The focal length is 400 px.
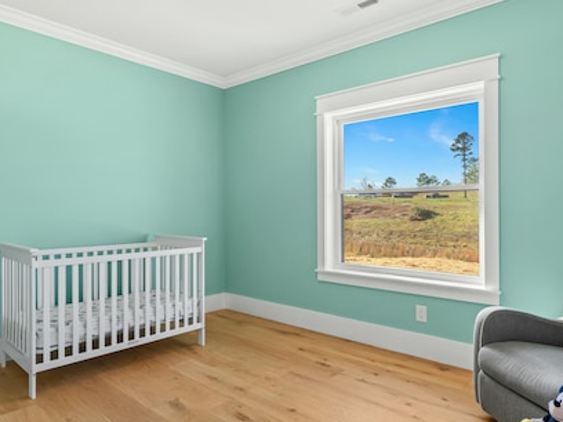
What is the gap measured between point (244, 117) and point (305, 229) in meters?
1.31

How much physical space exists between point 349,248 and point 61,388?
2.30 meters

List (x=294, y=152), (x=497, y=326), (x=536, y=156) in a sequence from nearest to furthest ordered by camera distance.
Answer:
1. (x=497, y=326)
2. (x=536, y=156)
3. (x=294, y=152)

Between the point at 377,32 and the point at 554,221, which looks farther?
the point at 377,32

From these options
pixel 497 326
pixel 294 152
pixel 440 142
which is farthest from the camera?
pixel 294 152

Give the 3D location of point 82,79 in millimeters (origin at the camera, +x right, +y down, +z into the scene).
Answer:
(-1542, -1015, 3003)

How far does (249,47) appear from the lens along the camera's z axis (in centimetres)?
336

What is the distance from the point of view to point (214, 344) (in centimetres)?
306

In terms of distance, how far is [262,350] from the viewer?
9.63 feet

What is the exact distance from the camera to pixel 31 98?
8.91ft

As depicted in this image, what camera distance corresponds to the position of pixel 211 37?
3.14 meters

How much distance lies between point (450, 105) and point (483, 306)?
1371 mm

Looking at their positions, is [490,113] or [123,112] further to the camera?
[123,112]

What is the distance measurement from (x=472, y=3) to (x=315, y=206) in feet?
5.78

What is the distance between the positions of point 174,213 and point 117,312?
1286mm

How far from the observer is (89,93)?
120 inches

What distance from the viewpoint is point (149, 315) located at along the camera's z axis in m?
2.70

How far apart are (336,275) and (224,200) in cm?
149

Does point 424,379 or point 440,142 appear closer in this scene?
point 424,379

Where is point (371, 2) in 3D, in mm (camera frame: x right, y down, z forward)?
(575, -1354, 2673)

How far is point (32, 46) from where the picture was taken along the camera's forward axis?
2.72m

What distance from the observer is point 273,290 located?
373 cm

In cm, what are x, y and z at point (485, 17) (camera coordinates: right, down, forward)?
(126, -121, 263)
